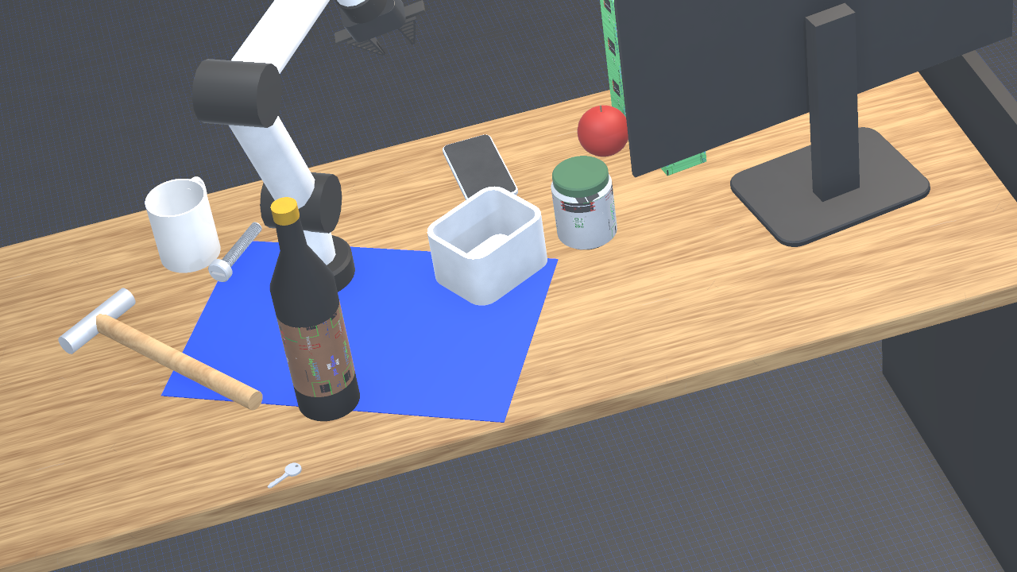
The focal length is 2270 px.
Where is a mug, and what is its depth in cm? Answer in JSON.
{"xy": [183, 225], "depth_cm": 292.8}
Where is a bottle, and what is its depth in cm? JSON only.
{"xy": [311, 322], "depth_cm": 262.6}
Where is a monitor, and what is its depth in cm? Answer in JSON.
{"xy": [783, 75], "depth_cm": 280.2}
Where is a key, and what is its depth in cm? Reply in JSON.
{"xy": [289, 471], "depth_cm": 266.4}
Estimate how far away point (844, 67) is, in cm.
280.0
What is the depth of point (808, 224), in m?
2.885
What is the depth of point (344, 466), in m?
2.664
